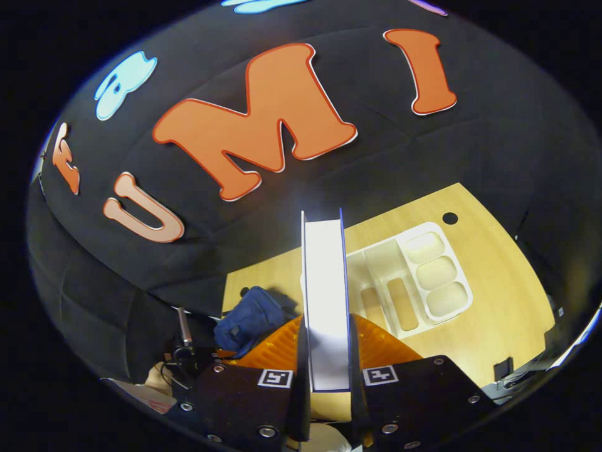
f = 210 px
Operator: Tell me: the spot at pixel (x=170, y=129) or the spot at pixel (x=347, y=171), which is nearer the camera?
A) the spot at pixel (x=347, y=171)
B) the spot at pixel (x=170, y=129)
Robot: B)
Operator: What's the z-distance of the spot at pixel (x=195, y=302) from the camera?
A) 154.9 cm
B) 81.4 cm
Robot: B)
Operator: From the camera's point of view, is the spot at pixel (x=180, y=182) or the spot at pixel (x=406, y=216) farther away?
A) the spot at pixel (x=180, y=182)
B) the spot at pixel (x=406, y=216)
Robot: B)
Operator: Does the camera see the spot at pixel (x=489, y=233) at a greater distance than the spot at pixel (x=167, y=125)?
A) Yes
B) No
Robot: A)
